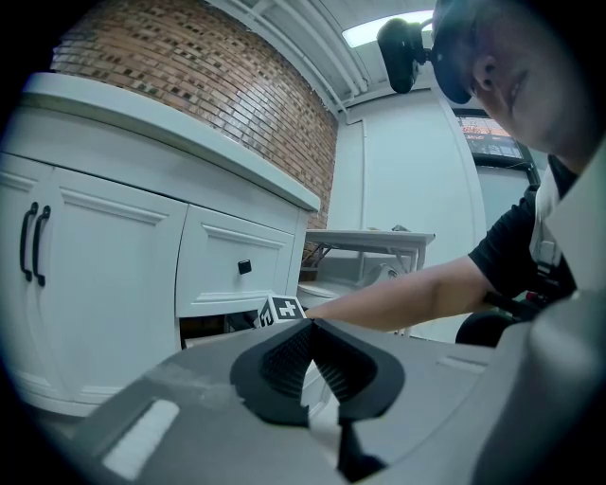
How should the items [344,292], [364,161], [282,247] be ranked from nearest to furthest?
[282,247], [344,292], [364,161]

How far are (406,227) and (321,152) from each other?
101.8cm

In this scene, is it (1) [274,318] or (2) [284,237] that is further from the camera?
(2) [284,237]

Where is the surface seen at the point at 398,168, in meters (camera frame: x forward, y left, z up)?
(1.026, -0.802, 0.651)

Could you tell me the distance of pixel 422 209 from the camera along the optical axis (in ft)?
2.92

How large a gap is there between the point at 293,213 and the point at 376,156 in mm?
1243

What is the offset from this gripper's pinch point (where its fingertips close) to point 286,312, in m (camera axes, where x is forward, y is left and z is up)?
(0.128, 0.041, -0.069)

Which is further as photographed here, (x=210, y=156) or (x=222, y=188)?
(x=222, y=188)

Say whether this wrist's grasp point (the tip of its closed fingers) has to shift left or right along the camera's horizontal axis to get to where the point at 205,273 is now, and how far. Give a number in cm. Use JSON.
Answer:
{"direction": "left", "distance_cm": 21.1}

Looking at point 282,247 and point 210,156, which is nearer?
point 210,156

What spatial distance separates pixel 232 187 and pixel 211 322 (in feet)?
2.43

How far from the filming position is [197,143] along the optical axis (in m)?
0.19

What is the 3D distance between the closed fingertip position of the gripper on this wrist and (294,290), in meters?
0.36

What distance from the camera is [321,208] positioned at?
1.30m

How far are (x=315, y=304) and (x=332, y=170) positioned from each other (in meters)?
1.30

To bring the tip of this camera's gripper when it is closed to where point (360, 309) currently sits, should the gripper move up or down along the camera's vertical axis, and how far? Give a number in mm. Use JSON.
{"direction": "down", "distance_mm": 70}

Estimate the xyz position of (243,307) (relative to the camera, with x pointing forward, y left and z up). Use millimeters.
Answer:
(322, 152, -159)

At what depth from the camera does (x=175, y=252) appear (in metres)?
0.21

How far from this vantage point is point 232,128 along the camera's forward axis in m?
0.64

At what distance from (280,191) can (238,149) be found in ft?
0.49

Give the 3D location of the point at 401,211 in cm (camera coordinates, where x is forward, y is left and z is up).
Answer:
(98.8, -75.0, 24.9)

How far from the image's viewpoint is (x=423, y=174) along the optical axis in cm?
89.7

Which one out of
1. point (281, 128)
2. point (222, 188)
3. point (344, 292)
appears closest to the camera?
point (222, 188)

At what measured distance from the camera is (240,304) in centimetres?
31.6

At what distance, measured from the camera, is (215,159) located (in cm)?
23.5

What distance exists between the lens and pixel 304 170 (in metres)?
1.10

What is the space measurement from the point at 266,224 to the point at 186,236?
0.19 m
